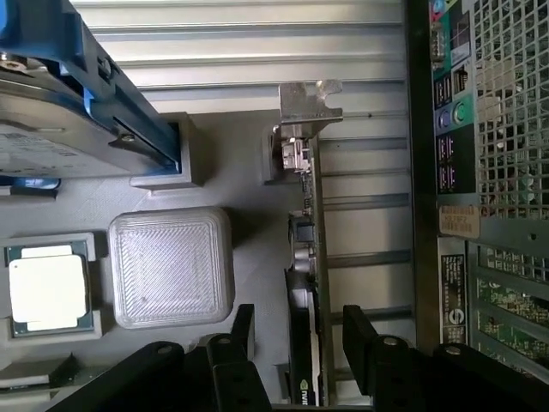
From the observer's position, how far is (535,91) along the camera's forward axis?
0.14m

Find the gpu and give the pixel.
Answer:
[306, 257]

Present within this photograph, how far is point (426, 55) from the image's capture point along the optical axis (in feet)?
0.70

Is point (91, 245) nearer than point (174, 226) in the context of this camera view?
No

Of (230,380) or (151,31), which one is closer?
(230,380)

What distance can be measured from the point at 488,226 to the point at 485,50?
0.09 metres

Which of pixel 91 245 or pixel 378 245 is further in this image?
pixel 378 245

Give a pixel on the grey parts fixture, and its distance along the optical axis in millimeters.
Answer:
(249, 189), 220 millimeters

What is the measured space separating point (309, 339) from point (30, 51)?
136mm

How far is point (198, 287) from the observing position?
0.08 m

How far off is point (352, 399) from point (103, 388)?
199mm

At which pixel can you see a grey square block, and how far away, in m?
(172, 265), 0.079 m

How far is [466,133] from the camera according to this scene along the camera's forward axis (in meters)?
0.18

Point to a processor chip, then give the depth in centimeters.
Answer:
[47, 287], 19.6 centimeters

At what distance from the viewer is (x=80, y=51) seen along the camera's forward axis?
7.5 cm

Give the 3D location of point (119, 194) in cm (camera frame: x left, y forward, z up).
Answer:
(9.8, 21.4, 1.0)

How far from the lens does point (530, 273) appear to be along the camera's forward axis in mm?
160

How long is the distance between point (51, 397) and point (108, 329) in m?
0.04

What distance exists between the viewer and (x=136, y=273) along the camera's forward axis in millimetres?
79

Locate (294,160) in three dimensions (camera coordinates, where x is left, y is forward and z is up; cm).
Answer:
(-0.9, 14.9, 2.2)

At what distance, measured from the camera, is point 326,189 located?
23.0 cm
